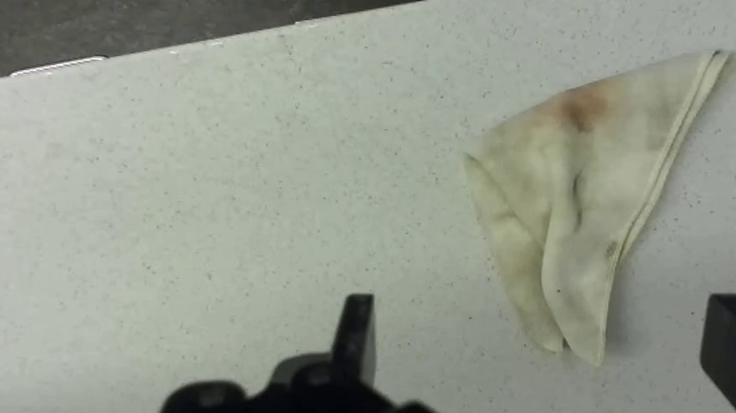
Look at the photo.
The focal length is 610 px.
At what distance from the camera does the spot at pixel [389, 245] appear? 0.498 m
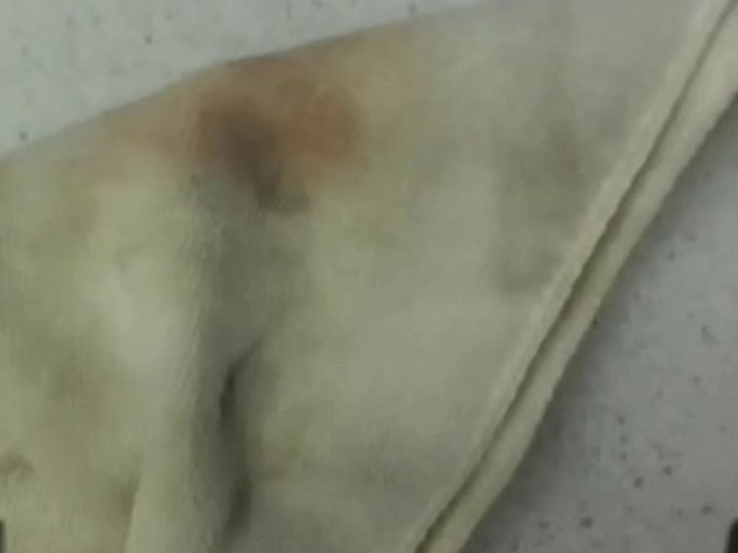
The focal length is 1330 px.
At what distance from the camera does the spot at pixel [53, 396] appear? 0.299 m
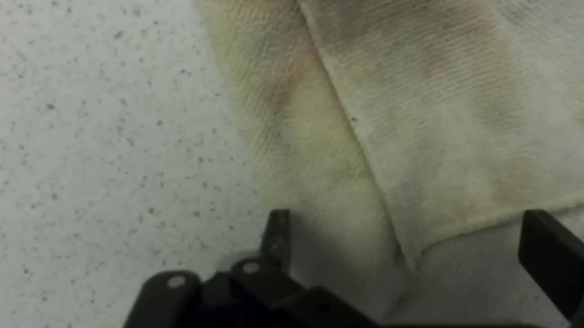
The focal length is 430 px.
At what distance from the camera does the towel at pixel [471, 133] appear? 0.168 m
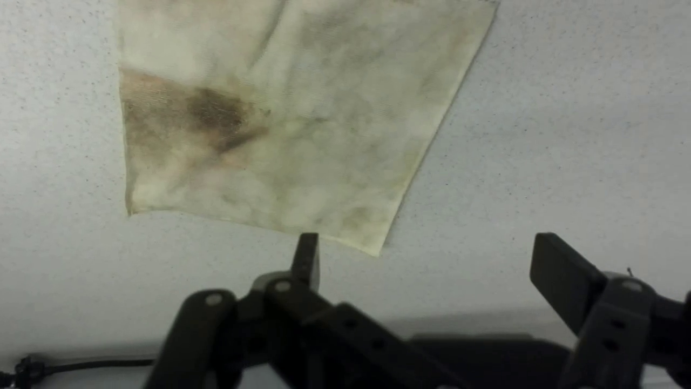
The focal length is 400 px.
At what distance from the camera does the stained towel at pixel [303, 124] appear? 0.383 m
